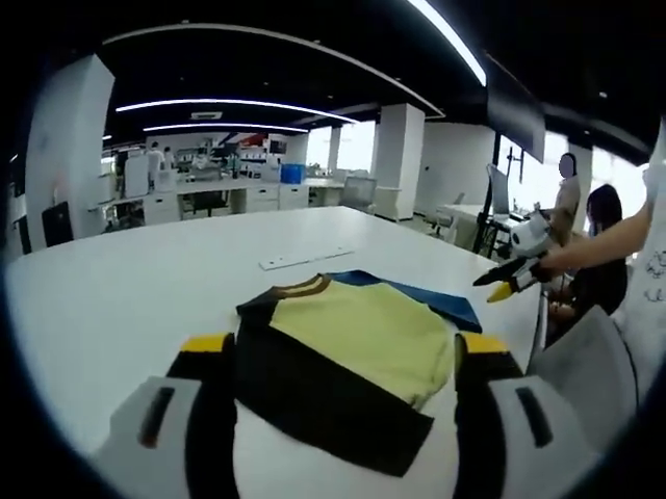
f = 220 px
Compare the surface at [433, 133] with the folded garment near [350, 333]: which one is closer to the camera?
The folded garment near [350, 333].

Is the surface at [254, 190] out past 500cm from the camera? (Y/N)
N.

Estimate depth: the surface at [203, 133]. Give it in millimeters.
Roughly 5177mm.

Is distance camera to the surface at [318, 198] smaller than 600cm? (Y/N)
Y.

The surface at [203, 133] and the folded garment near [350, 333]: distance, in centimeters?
Roughly 740.1cm.

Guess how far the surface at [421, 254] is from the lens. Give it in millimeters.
Roughly 729mm.

